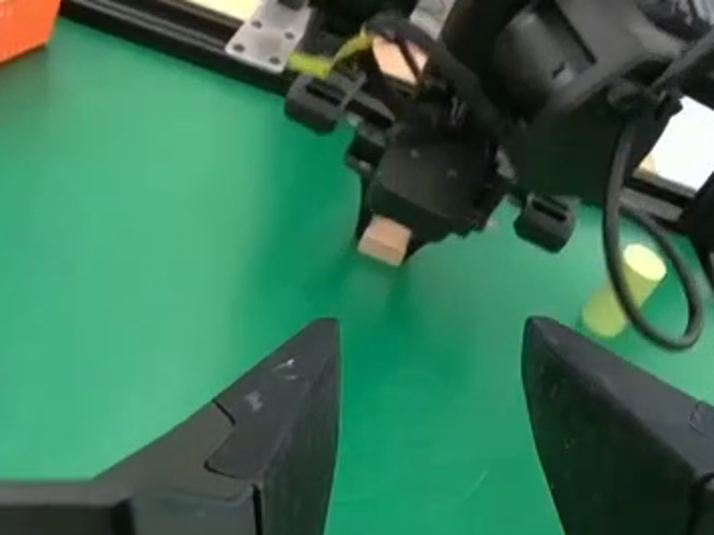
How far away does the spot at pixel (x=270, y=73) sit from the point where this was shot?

It's 20.9 in away.

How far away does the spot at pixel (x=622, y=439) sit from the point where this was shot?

It's 2.8 in away.

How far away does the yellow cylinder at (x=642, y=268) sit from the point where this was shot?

It's 16.3 in away.

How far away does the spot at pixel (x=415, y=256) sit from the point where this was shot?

It's 17.6 in away.

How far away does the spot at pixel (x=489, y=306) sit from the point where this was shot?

It's 17.1 in away.

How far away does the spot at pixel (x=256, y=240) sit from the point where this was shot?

It's 16.2 in away.

